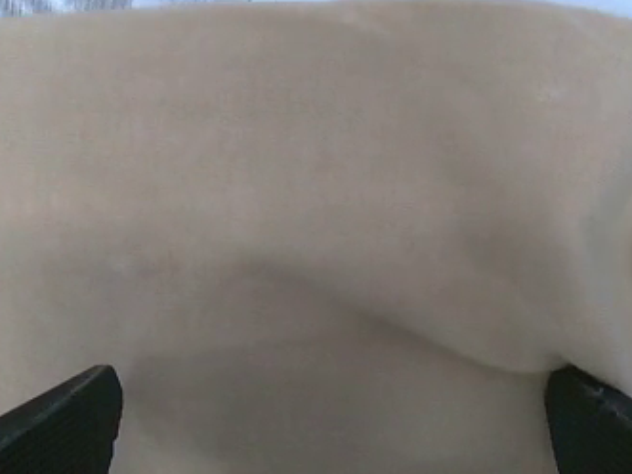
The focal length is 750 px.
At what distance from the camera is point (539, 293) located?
134mm

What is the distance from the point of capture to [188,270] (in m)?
0.145

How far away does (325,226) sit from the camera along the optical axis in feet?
0.460

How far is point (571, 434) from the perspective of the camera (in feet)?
0.425

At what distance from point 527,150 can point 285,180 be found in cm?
4.4

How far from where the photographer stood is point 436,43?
135 mm

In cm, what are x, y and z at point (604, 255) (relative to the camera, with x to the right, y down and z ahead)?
(5.1, 0.3, 13.1)

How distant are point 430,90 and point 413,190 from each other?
0.059 feet

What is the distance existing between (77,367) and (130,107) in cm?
5.4

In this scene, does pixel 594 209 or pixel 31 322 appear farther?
pixel 31 322

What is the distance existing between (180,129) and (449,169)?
0.166ft

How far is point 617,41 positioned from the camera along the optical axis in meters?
0.128

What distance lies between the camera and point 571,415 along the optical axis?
12.9 cm

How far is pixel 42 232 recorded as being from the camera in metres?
0.147

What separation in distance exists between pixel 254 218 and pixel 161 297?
25mm

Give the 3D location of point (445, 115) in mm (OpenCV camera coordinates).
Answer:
(23, -22, 135)

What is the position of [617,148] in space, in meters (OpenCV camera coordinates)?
(0.052, -0.015, 0.128)

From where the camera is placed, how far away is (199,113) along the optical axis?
143mm

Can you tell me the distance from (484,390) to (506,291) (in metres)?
0.021

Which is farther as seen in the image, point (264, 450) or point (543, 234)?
point (264, 450)
